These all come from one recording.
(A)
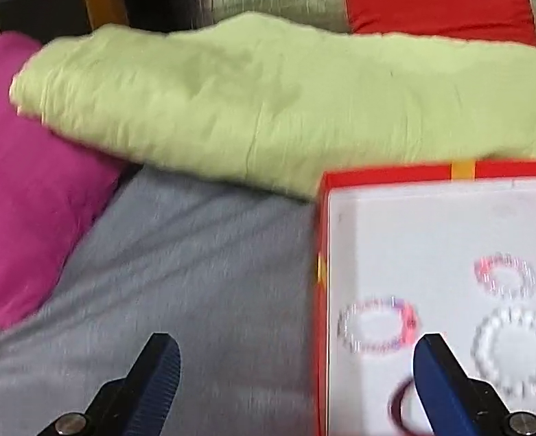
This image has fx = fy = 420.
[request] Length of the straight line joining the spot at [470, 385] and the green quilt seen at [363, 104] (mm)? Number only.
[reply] 345
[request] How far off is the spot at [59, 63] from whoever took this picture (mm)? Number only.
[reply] 401
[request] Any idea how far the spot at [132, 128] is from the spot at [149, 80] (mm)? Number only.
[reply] 51
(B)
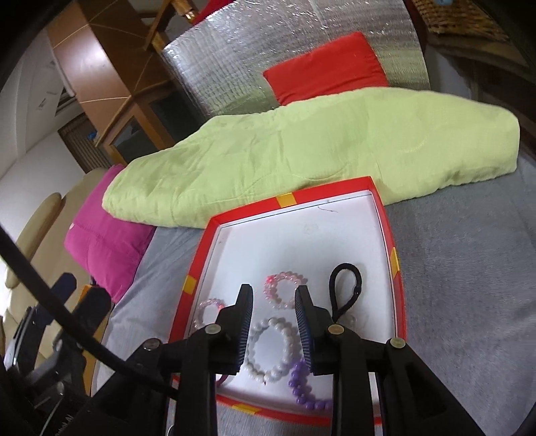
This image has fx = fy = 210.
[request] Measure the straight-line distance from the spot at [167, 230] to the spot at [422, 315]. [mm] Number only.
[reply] 513
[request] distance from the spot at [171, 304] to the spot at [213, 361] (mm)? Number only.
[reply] 284
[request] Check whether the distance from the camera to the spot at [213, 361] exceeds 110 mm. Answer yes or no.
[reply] No.
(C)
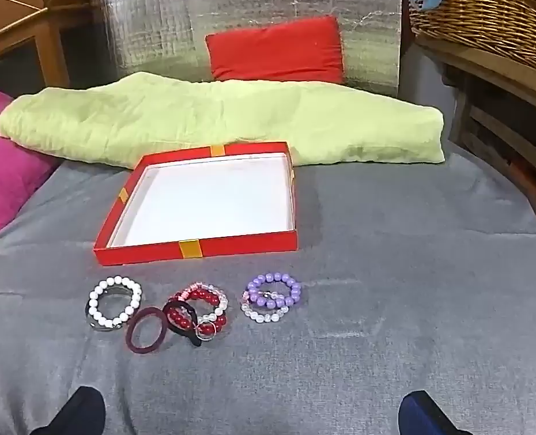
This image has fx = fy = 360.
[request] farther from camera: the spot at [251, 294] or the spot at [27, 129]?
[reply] spot at [27, 129]
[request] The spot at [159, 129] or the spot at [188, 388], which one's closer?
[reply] spot at [188, 388]
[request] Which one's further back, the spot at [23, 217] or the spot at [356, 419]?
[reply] spot at [23, 217]
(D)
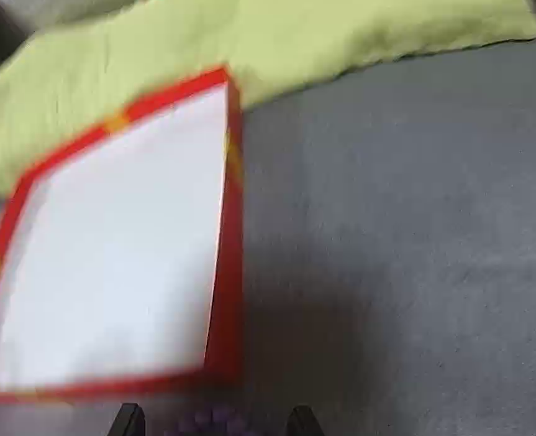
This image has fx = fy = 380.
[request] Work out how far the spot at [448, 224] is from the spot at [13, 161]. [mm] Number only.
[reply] 419
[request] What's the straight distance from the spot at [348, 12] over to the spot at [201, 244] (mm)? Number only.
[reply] 229
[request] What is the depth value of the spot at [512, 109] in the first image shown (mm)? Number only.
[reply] 390
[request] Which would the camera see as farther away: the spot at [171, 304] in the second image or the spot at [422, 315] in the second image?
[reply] spot at [171, 304] in the second image
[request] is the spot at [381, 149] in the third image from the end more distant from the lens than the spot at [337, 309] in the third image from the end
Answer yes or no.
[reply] Yes.
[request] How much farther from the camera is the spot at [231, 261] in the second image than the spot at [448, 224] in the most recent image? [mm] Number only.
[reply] 111
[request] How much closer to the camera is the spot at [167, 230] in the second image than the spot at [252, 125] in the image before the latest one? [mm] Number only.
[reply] 188
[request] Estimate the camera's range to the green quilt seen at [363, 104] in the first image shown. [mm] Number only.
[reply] 393
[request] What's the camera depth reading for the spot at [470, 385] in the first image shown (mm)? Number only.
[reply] 85
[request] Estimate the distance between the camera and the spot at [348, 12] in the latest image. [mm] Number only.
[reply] 284
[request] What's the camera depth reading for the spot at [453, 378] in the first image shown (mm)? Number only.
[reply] 89
